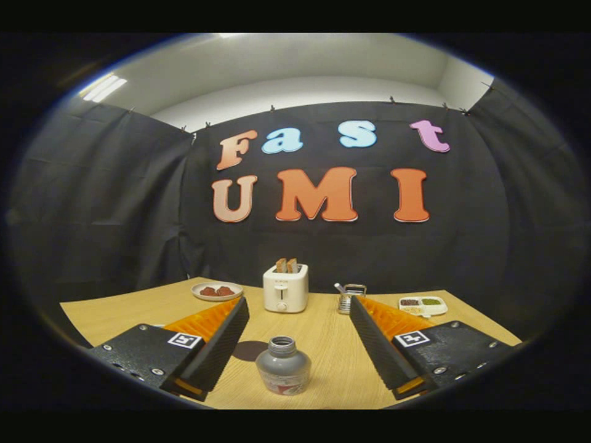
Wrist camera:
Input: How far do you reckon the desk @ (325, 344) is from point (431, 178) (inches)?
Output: 35.2 inches.
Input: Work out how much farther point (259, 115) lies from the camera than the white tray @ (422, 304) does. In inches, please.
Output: 21.0 inches.
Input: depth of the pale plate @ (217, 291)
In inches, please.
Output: 31.8 inches.
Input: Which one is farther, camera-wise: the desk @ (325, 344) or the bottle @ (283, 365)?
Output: The desk.
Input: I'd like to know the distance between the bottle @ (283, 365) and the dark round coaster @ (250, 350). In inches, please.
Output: 9.5 inches.
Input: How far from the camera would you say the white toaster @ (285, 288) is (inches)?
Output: 23.4 inches.
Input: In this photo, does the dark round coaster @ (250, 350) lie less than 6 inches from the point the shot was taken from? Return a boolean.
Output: False
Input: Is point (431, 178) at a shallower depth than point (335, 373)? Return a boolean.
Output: False
